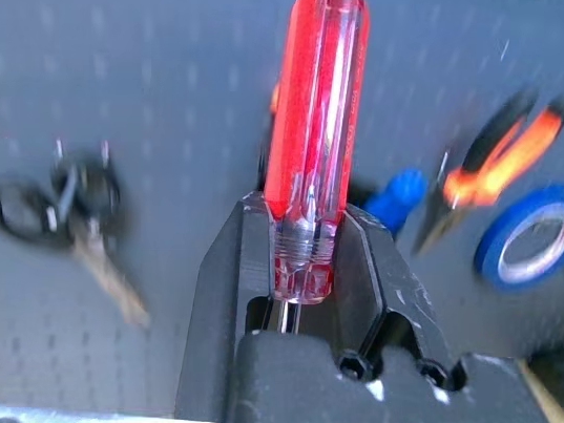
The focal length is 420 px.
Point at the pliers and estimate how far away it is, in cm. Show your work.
Position in the image: (507, 157)
Opposite edges: (468, 152), (505, 187)
Span in the image = sqrt((505 - 468)^2 + (187 - 152)^2) = 51 px
True span ≈ 3.8 cm
Distance from the camera = focal length * true span / span in the image = 420 * 3.8 / 51 = 31.3 cm
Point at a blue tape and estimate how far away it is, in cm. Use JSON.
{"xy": [488, 261], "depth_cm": 37.6}
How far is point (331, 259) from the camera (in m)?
0.114
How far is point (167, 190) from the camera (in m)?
0.268
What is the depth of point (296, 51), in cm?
11.7
